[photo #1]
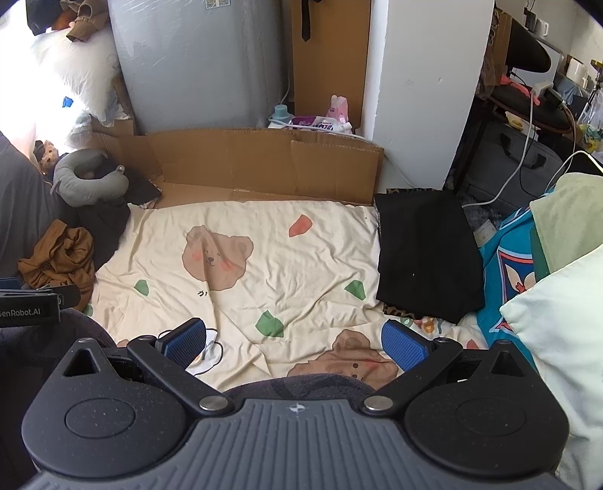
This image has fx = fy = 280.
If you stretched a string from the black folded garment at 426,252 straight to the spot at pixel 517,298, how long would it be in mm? 351
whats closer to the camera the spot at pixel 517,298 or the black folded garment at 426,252 spot at pixel 517,298
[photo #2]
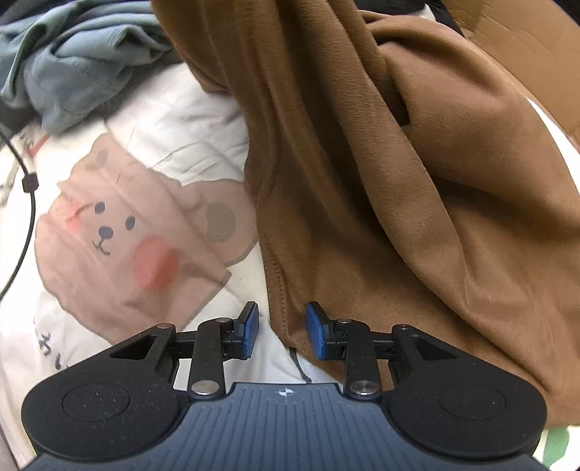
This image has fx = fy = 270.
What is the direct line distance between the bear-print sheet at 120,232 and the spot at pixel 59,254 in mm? 70
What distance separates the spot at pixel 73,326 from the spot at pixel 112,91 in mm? 260
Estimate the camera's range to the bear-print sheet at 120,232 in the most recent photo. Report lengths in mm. 174
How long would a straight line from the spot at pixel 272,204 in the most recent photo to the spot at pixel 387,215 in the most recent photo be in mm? 64
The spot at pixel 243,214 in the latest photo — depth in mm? 187
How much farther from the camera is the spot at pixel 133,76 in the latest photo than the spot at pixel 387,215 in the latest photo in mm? 133
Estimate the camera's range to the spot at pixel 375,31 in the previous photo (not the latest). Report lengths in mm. 556
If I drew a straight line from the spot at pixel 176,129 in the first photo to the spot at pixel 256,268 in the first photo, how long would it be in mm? 525
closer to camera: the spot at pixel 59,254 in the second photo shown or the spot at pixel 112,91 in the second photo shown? spot at pixel 59,254 in the second photo shown
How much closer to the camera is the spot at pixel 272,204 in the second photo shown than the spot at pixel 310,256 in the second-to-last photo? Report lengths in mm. 571
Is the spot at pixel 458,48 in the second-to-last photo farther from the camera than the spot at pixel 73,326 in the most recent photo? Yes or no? Yes
